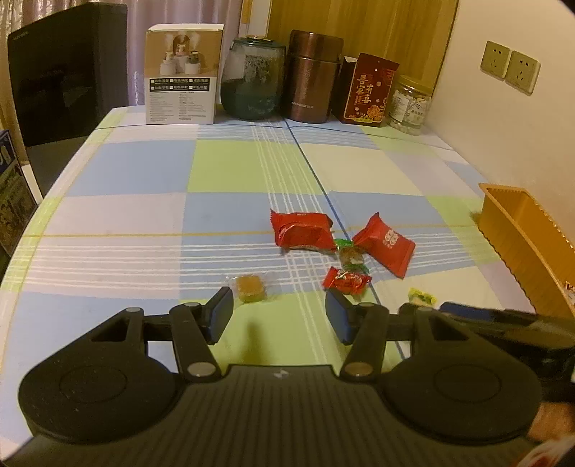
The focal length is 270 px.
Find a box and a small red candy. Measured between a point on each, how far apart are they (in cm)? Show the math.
Box: pixel (182, 54), depth: about 35.8 cm
Small red candy: pixel (306, 231), depth: about 25.6 cm
Gap in the image plane: about 34.5 cm
Depth gap = 35.8 - 25.6 = 10.2 cm
Straight-line distance = sqrt(gap in the image plane^2 + depth gap^2) = sqrt(34.5^2 + 10.2^2) = 36.0 cm
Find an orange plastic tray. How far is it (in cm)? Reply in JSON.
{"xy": [510, 227], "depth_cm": 26.7}
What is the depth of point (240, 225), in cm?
28.0
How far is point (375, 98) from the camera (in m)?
0.523
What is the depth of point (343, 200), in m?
0.343
